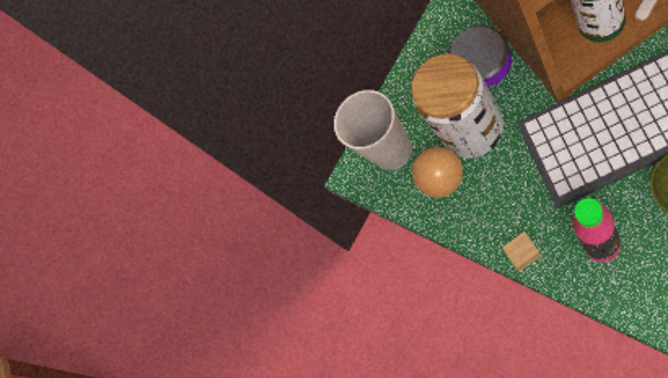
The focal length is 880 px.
How much further from the camera does the point at (401, 4) appear to be than the point at (440, 127)? Report lengths in cm. Roughly is fine. Return JSON. Answer: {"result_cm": 84}
I want to know how far the can near (484, 52) is from the camera. Report lengths in cm. Roughly is fine. Return JSON. Answer: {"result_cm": 117}
distance camera the bottle near (598, 4)
Report lengths in cm. Roughly is fine. Return JSON. Answer: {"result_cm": 105}
depth from camera for the ball near (437, 171)
Report lengths in cm. Roughly is fine. Return JSON. Answer: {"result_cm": 111}
From the camera, how far is the point at (597, 39)? Report lengths in cm. Roughly is fine. Return JSON. Answer: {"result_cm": 113}
How far from the bottle near (598, 4) is the ball near (437, 171)? Report lengths in cm. Roughly is fine. Return JSON. Answer: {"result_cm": 29}
Estimate the camera's range to the point at (646, 256). Report lengths in cm. Roughly is fine. Return JSON. Answer: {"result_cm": 104}
Distance of the point at (514, 111) from camera < 80 centimeters? Return JSON. Answer: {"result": false}
